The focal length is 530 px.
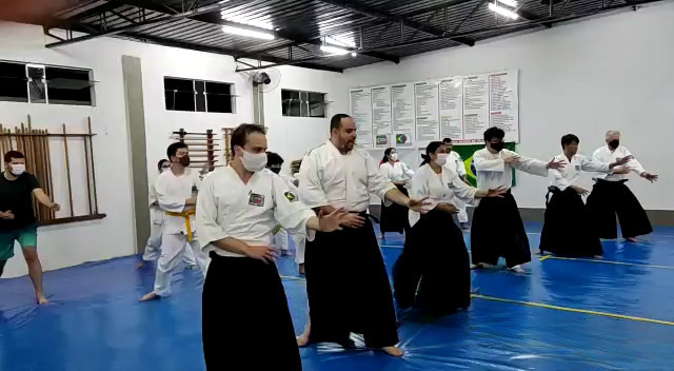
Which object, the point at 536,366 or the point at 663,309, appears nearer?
the point at 536,366

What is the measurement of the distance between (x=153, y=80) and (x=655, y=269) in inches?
292

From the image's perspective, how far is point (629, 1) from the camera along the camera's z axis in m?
8.33

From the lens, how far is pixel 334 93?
12.0m

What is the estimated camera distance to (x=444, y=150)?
15.0 ft

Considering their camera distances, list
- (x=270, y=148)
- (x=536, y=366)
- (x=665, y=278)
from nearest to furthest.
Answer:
1. (x=536, y=366)
2. (x=665, y=278)
3. (x=270, y=148)

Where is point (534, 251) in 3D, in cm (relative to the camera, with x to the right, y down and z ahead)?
(260, 87, 695)

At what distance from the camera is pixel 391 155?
9234 millimetres

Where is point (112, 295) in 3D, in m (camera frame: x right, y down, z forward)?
(-2.41, 1.18, 5.65)

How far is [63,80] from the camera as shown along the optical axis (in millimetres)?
7492

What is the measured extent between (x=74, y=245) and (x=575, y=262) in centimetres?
659

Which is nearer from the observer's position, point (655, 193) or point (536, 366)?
point (536, 366)

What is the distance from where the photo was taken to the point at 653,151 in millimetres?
8453

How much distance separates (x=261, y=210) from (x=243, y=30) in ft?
19.3

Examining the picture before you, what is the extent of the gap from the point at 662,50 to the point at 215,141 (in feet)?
24.5

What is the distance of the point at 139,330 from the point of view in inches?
174

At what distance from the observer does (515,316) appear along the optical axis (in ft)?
14.2

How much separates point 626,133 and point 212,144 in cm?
696

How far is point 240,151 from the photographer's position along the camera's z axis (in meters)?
2.84

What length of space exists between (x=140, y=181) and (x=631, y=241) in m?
7.17

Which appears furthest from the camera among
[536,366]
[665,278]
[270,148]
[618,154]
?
[270,148]

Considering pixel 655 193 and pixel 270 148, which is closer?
pixel 655 193

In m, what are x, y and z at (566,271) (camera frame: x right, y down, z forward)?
(2.50, 0.94, 5.77)
